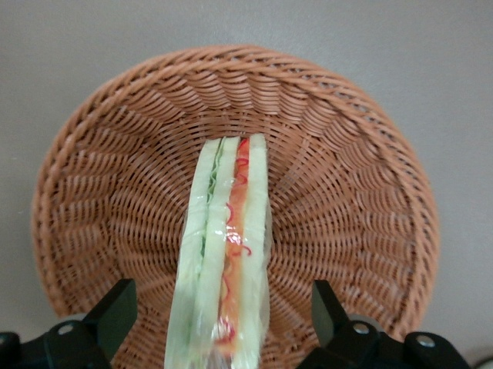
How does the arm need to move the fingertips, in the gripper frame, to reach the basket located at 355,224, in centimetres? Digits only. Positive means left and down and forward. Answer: -10, -1, 9
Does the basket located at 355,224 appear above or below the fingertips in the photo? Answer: above
